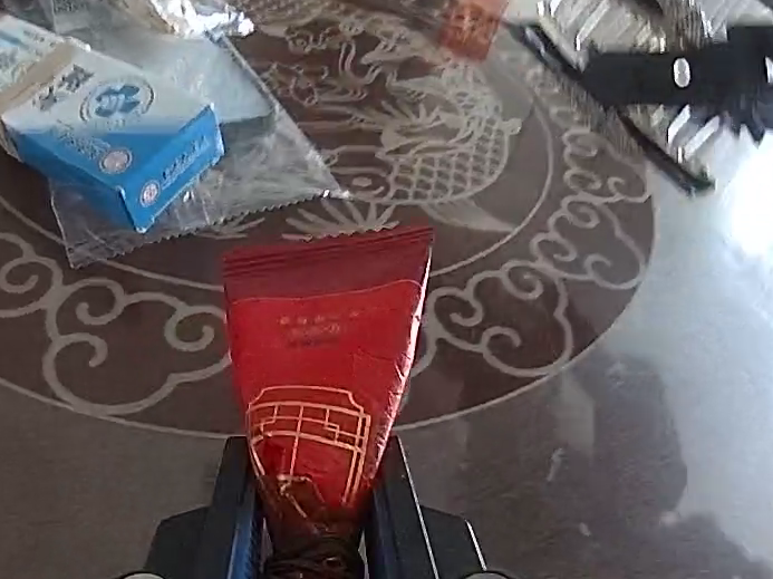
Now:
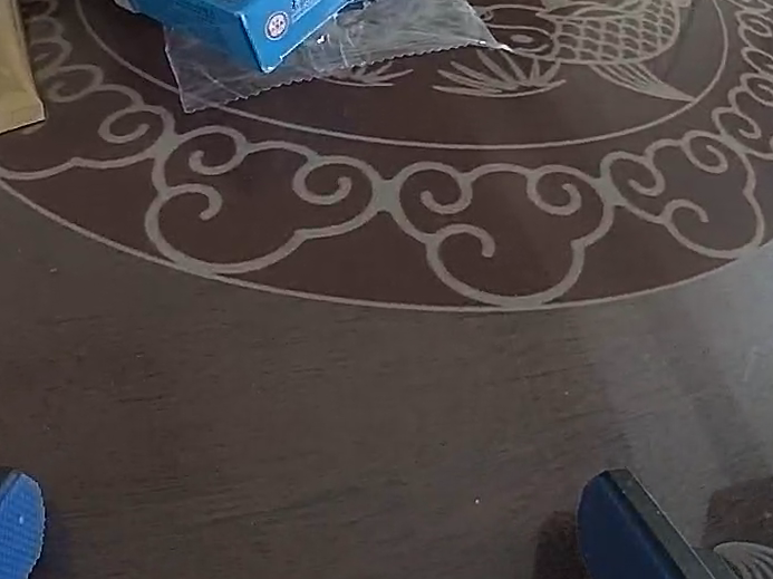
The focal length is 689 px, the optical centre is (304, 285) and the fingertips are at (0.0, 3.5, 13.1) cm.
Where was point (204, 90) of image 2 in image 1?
[87, 245]
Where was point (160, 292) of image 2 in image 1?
[58, 433]
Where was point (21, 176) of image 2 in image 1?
out of view
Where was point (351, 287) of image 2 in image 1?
[216, 424]
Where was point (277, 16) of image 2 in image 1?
[149, 185]
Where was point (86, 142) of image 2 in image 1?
out of view
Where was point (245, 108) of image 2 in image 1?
[122, 261]
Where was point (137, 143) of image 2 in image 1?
[31, 293]
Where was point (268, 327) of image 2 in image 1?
[149, 462]
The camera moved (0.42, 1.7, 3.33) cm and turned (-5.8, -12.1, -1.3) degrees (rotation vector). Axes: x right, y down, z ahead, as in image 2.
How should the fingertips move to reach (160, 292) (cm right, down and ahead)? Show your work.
Same point in image 1: (58, 433)
Lens distortion: too large to triangulate
Estimated depth ≈ 14.4 cm
Right of the camera = (x − centre x) × depth ÷ focal length = (160 − 304) × 14.4 ÷ 689 = -3.0 cm
Down from the camera = (y − centre y) × depth ÷ focal length = (292 − 285) × 14.4 ÷ 689 = 0.1 cm
Offset = (right, down, depth) − fingertips = (-3.0, 0.1, 14.4) − (0.0, 3.5, 13.1) = (-3.0, -3.4, 1.3) cm
Between the fingers? no
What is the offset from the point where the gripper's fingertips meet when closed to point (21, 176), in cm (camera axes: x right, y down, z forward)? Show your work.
Same point in image 1: out of view, so can't triangulate
Estimated depth ≈ 16.4 cm
Right of the camera ≈ -7.2 cm
Down from the camera ≈ -2.8 cm
Offset = (right, down, depth) − fingertips = (-7.2, -2.8, 16.4) − (0.0, 3.5, 13.1) = (-7.2, -6.3, 3.3) cm
Between the fingers? no
